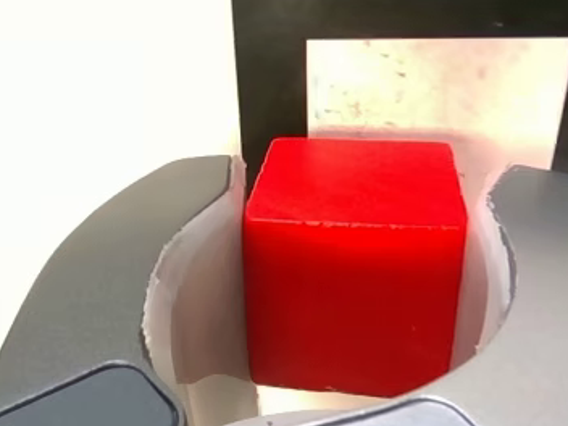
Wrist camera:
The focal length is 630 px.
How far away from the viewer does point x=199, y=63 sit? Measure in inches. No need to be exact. 6in.
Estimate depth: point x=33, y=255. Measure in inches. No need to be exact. 8in.
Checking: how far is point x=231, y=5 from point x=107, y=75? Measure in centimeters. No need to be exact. 4cm.
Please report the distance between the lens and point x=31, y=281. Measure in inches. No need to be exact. 8in.
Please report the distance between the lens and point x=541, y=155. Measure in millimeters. 163mm.
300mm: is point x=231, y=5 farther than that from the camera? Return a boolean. False
